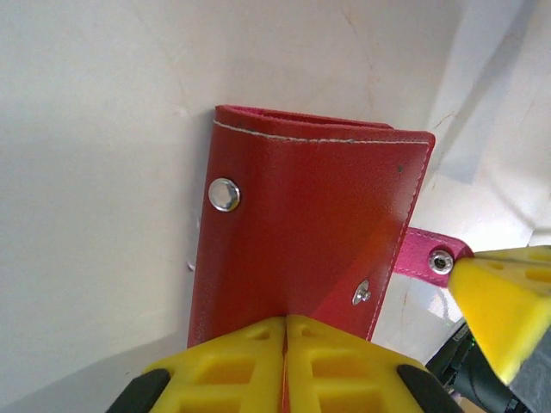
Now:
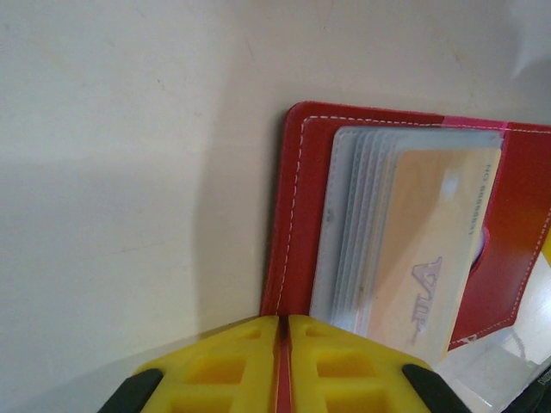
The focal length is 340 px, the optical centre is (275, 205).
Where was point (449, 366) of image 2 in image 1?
hidden
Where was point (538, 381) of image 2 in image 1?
[453, 338]
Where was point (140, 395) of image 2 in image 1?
on the gripper
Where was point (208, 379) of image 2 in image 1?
on the gripper
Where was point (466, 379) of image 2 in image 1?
hidden
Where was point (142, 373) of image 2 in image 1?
on the gripper
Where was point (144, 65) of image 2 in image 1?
out of view
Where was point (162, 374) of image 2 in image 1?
on the gripper
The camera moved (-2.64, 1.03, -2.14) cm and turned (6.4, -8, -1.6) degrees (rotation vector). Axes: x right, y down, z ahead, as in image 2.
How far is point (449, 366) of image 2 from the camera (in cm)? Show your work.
Same point in image 1: hidden, so can't triangulate
Depth by eye ≈ 18.5 cm
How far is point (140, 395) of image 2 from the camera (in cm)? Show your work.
Same point in image 1: it moves with the camera, so can't triangulate
Depth by eye ≈ 5.6 cm
